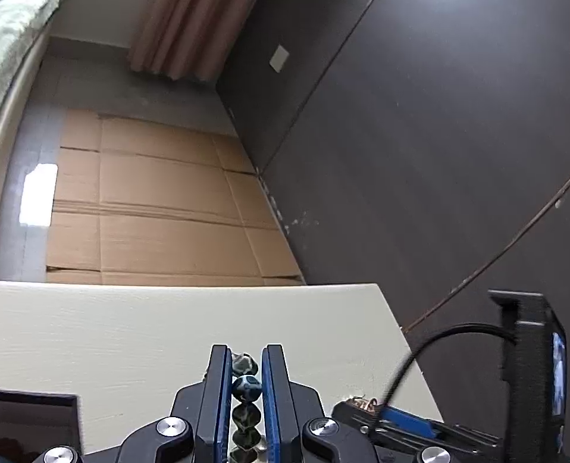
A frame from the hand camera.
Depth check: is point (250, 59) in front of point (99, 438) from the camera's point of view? No.
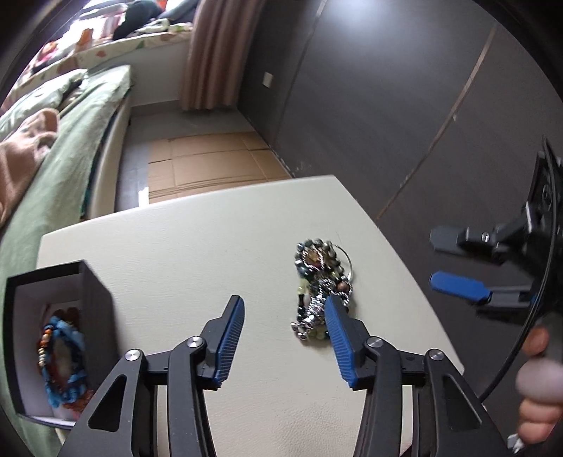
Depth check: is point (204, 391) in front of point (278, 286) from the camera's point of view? Yes.
